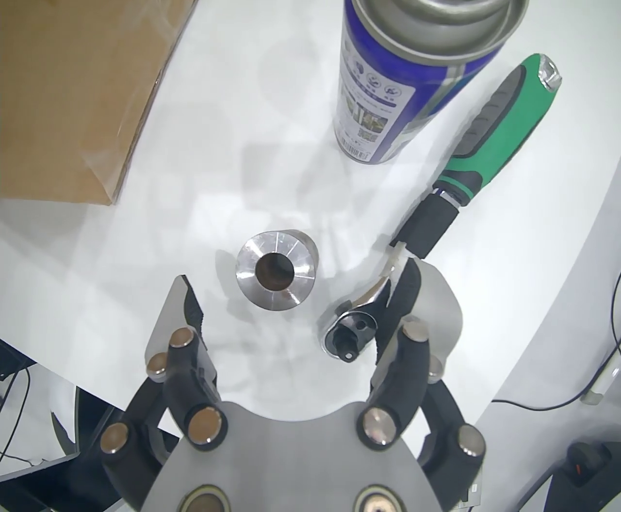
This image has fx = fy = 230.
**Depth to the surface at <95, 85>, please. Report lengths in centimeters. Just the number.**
11.1

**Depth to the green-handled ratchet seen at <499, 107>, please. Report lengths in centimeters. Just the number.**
10.7

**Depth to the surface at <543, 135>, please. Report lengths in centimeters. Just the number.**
12.9

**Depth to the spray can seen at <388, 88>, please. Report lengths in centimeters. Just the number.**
6.2

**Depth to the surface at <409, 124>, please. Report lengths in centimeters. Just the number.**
8.2

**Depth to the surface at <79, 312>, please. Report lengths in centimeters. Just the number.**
18.6

